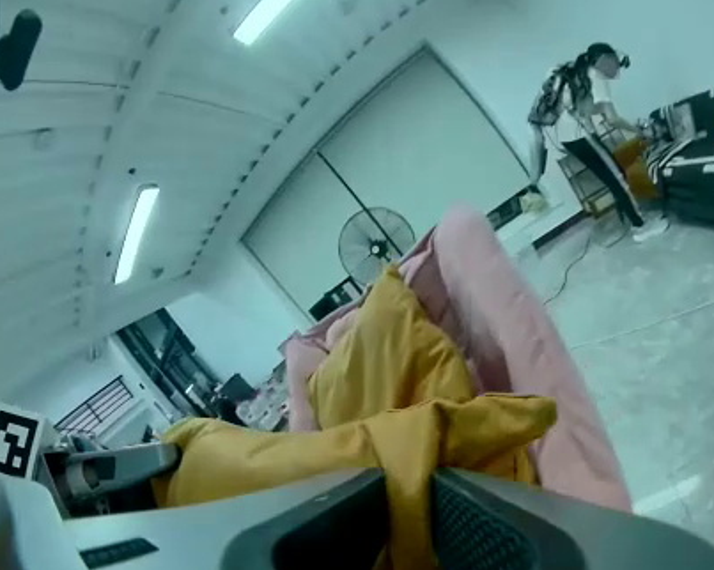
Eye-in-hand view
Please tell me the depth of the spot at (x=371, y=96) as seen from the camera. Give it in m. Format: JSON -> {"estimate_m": 2.90}
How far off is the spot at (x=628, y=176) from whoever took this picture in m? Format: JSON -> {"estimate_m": 1.43}
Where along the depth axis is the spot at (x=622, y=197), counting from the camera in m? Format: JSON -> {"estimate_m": 1.36}
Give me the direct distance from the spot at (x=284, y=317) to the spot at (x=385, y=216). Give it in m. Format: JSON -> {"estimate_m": 2.20}
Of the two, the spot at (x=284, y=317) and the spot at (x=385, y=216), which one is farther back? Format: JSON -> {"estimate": "spot at (x=284, y=317)"}
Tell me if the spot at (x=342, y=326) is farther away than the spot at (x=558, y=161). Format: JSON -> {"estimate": false}
